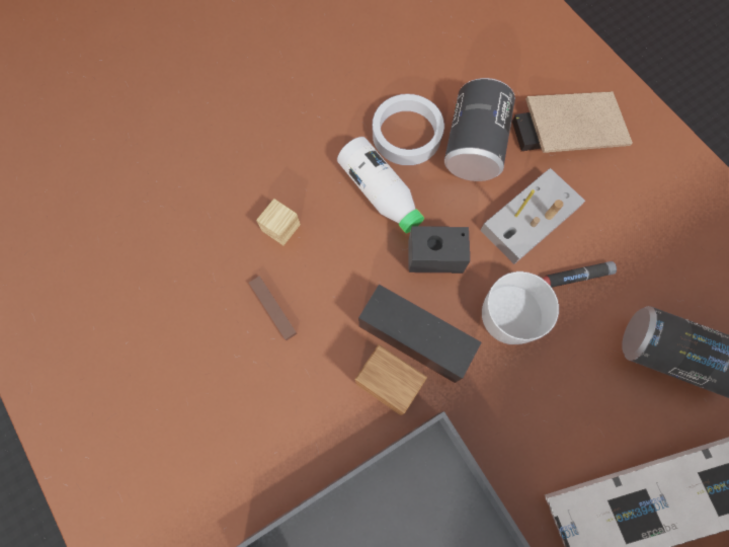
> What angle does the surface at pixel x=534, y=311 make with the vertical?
approximately 89°
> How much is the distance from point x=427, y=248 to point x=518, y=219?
approximately 0.130 meters
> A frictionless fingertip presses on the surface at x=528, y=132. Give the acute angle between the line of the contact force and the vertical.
approximately 0°
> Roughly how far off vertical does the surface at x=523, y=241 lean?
approximately 90°
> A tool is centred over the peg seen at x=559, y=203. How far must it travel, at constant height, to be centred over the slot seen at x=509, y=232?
approximately 0.055 meters
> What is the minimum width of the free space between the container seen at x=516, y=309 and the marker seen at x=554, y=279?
approximately 0.007 meters
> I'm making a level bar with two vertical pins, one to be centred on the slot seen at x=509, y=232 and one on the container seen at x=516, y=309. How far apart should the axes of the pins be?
approximately 0.098 meters
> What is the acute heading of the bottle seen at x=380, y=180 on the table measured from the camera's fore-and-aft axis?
approximately 36°
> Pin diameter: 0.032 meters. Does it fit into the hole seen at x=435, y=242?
no
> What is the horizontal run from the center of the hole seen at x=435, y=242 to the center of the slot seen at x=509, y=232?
approximately 0.099 meters
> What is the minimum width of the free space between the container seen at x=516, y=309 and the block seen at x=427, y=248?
approximately 0.038 meters
